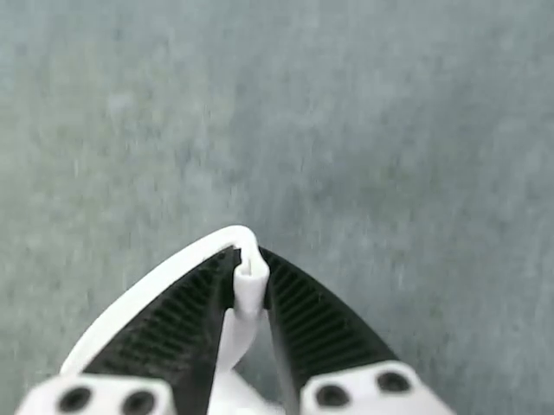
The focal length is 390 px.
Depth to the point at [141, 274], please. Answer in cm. 23.4 centimetres
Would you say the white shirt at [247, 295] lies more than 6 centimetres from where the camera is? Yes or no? yes
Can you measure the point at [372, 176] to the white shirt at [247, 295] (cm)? 14.7 centimetres
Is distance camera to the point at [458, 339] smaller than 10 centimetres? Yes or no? no
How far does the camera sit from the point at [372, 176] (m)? 0.241 metres
